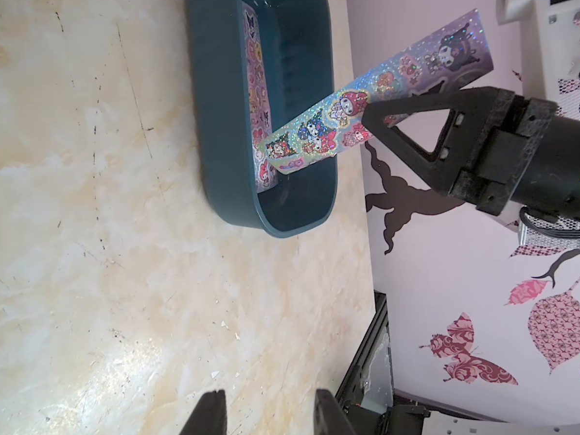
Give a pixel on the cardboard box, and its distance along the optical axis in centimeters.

Cardboard box not found.

Find the distance between the surface at x=563, y=184 and the camera. Report lengths in centimeters. Just the number.

21.2

Guess how far the surface at x=138, y=245 is from the lens. Report lengths in centimeters. Just the number.

22.9

